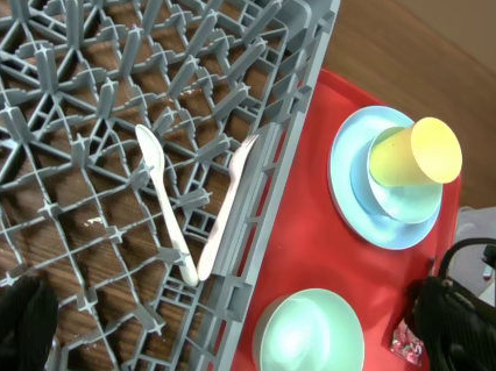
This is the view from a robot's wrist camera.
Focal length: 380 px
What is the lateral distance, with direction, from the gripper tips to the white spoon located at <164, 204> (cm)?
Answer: 6.7 cm to the left, roughly.
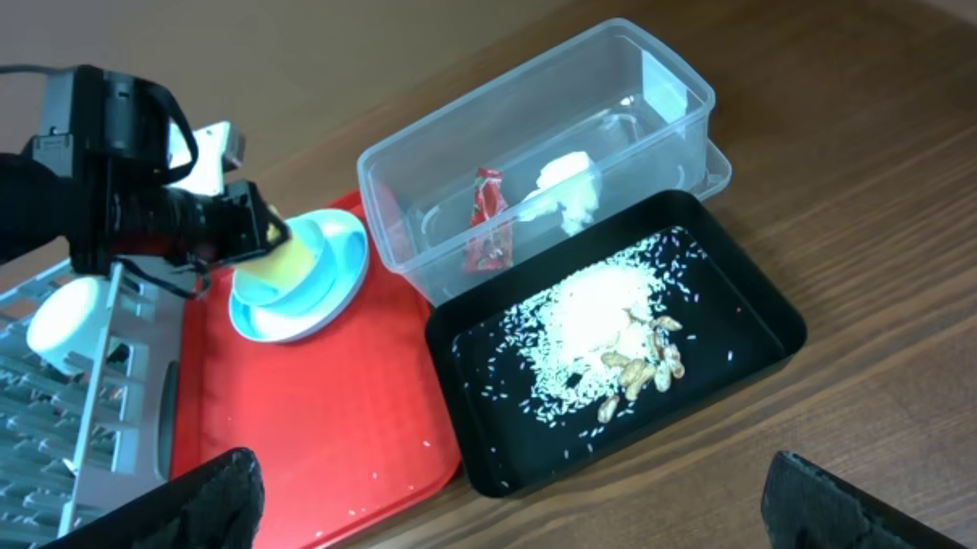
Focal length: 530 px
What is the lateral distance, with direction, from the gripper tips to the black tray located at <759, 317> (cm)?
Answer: 19.4 cm to the right, roughly.
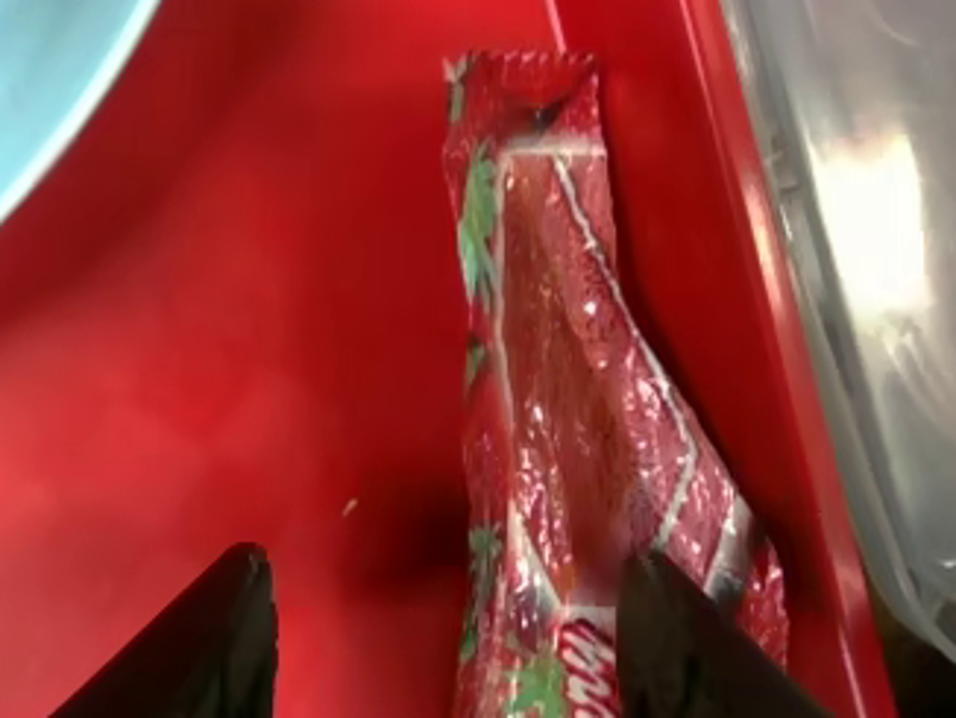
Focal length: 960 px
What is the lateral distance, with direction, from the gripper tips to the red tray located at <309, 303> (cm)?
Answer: 1.7 cm to the left, roughly.
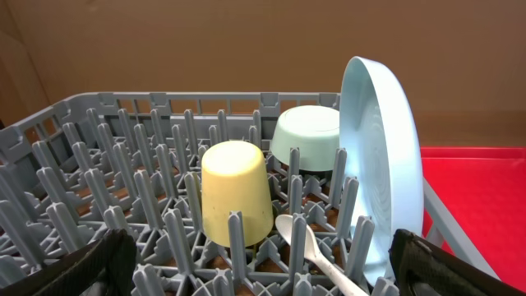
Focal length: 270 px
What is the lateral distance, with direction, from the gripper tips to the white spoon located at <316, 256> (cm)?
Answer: 4.9 cm to the right, roughly.
